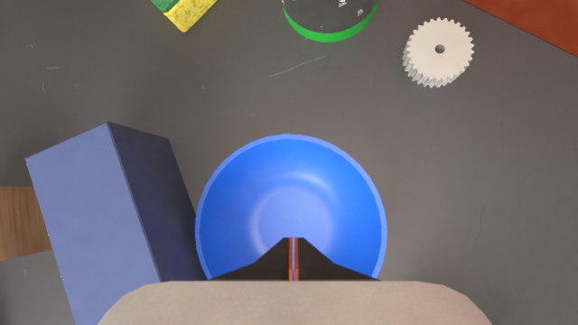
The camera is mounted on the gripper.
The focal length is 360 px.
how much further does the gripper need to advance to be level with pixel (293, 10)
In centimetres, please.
9.2
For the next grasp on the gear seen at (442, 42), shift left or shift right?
right
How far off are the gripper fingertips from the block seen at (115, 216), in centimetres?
9.6
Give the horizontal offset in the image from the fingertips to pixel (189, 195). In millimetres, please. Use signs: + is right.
-74
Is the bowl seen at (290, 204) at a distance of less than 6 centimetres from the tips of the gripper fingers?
no
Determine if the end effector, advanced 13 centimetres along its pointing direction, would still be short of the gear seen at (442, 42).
no
